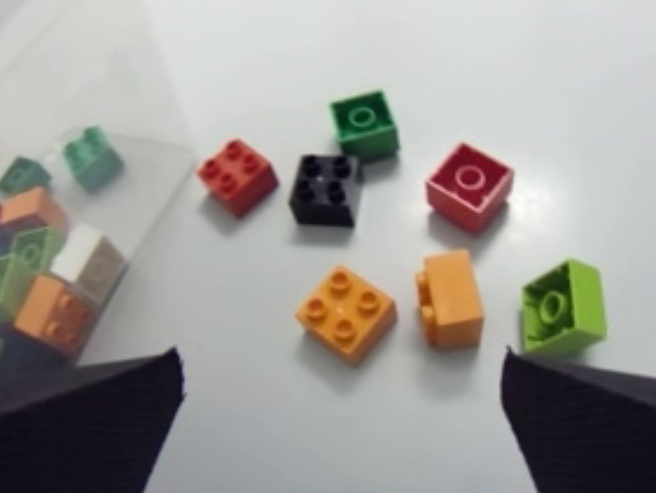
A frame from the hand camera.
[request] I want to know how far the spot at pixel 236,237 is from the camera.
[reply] 281 millimetres
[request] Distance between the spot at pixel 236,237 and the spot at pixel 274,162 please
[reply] 52 millimetres
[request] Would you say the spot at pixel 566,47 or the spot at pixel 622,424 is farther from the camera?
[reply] the spot at pixel 566,47
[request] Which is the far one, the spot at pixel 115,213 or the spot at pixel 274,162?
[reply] the spot at pixel 274,162
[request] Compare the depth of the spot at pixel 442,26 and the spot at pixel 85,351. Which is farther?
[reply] the spot at pixel 442,26
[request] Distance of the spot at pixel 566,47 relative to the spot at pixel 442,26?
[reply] 87 millimetres
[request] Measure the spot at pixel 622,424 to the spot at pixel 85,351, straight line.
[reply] 266 millimetres
